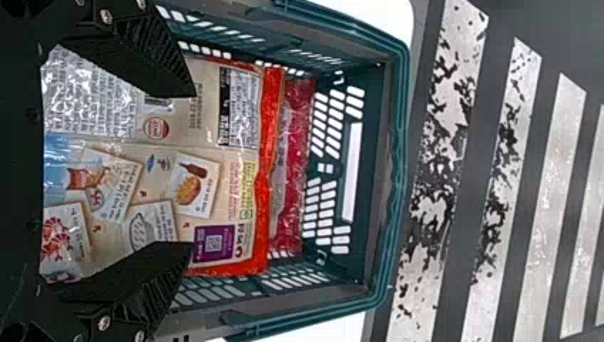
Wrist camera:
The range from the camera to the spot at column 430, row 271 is 70 in.
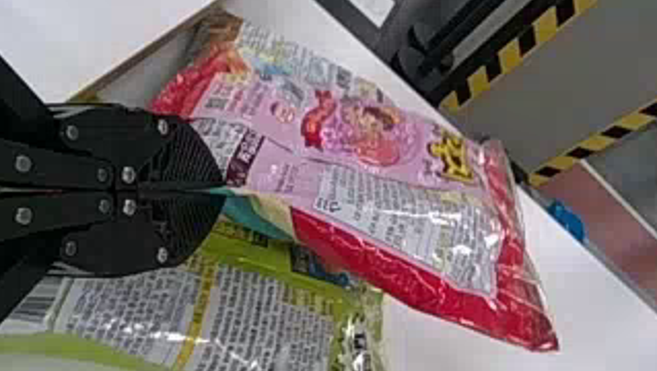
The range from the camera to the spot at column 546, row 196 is 95 in.
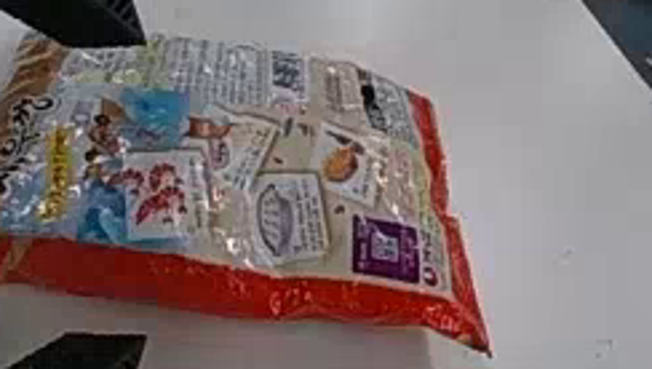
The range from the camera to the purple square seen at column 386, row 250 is 9 in.
